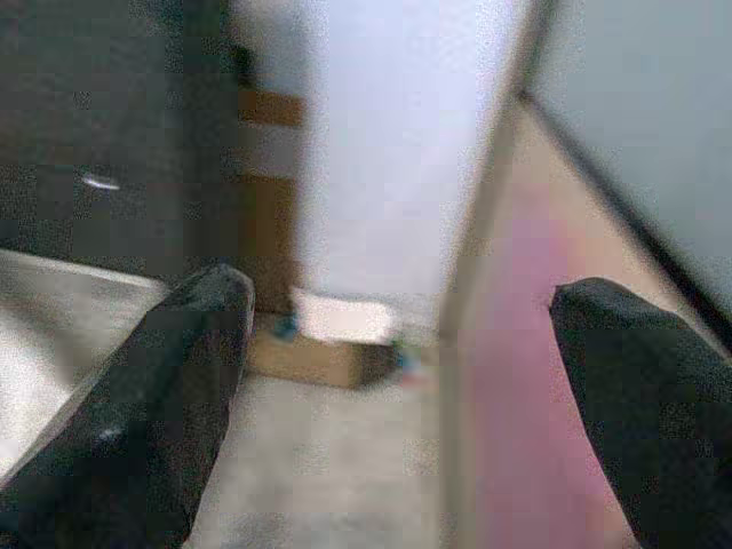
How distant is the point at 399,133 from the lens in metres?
1.00

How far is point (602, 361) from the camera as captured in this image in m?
0.08

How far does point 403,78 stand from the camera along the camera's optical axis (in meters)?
0.95

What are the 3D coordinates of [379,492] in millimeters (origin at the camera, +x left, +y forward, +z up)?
(-26, 938, -441)

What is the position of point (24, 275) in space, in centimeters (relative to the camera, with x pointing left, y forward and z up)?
(55.3, 75.3, -0.2)

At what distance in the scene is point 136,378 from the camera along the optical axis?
6.1cm

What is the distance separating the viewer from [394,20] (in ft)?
2.96

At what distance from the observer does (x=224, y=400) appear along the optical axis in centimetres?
8.3

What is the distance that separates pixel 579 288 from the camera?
92 mm

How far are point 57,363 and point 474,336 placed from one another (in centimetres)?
64.5

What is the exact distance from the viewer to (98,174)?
28.38 inches

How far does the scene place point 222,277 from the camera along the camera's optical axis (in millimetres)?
90

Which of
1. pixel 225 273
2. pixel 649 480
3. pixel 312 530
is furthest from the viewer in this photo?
pixel 312 530

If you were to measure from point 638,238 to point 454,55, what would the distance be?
689 mm

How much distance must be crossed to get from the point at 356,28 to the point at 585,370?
0.97 meters

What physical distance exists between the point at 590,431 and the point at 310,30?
99.4cm

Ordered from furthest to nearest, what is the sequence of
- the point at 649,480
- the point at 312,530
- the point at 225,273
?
the point at 312,530
the point at 225,273
the point at 649,480

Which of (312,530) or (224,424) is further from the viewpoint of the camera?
(312,530)

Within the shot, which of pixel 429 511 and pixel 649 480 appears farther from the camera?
pixel 429 511

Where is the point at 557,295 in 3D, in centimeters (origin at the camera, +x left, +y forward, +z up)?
(-4.2, 10.1, -0.5)

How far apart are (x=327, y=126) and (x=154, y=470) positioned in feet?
3.33

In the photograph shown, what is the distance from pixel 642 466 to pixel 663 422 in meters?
0.01

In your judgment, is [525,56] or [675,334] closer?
[675,334]
